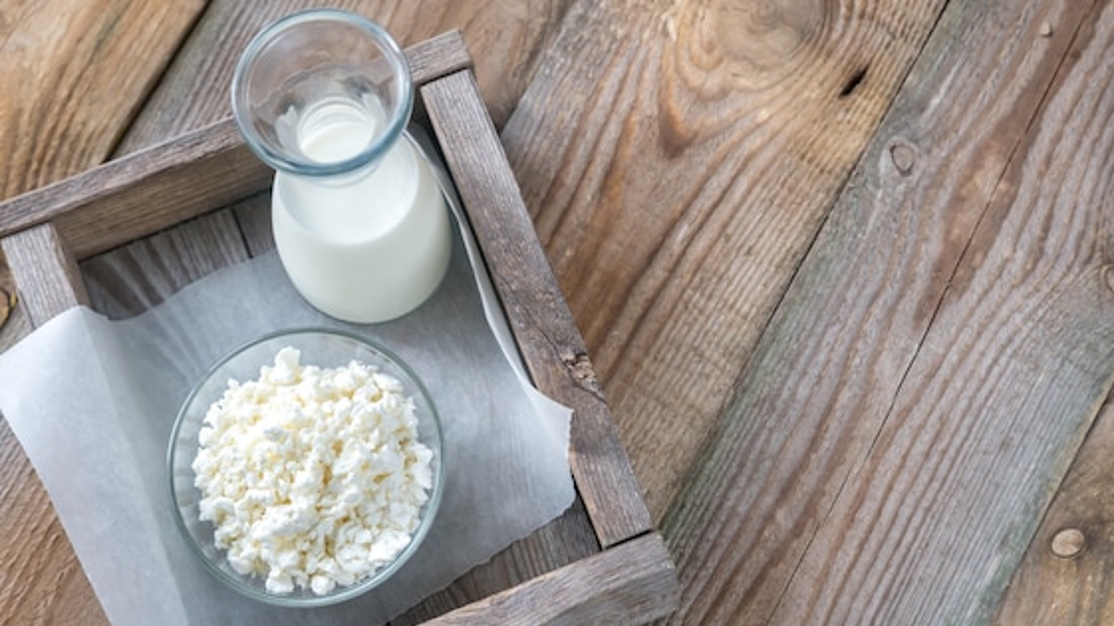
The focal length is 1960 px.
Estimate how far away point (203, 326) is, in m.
0.85
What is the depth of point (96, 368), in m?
0.81
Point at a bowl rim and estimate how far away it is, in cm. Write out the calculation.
Location: (253, 581)
Edge pixels: (237, 593), (388, 346)
Size in pixels = √((388 - 237)² + (593 - 346)²) = 289 px
Physical size ≈ 11.9 cm
Depth = focal length × physical size / size in pixels = 1960 × 11.9 / 289 = 80.7 cm
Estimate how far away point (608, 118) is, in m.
0.92
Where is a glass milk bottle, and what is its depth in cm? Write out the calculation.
Location: (344, 165)
Edge pixels: (296, 14), (392, 316)
Size in pixels = √((392 - 296)² + (316 - 14)²) = 317 px
Physical size ≈ 12.8 cm
Depth = focal length × physical size / size in pixels = 1960 × 12.8 / 317 = 79.1 cm
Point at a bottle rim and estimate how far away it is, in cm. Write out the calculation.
Location: (302, 159)
Edge pixels: (233, 108), (410, 78)
Size in pixels = √((410 - 233)² + (108 - 78)²) = 180 px
Physical size ≈ 7.0 cm
Depth = focal length × physical size / size in pixels = 1960 × 7.0 / 180 = 76.2 cm
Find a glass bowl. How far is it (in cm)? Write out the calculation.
Location: (251, 370)
Edge pixels: (199, 559), (382, 346)
Size in pixels = √((382 - 199)² + (559 - 346)²) = 281 px
Physical size ≈ 11.8 cm
Depth = focal length × physical size / size in pixels = 1960 × 11.8 / 281 = 82.3 cm
